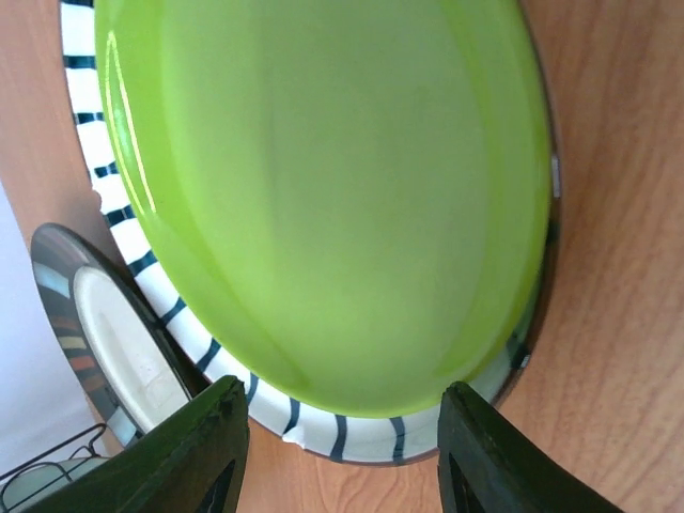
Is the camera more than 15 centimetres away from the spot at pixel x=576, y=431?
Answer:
No.
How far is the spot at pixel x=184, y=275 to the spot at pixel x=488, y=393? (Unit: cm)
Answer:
12.7
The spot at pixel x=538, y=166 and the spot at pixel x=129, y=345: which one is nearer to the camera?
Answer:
spot at pixel x=538, y=166
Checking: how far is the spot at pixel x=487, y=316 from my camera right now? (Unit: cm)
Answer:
10.6
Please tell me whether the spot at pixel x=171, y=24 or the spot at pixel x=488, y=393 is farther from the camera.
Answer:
spot at pixel x=171, y=24
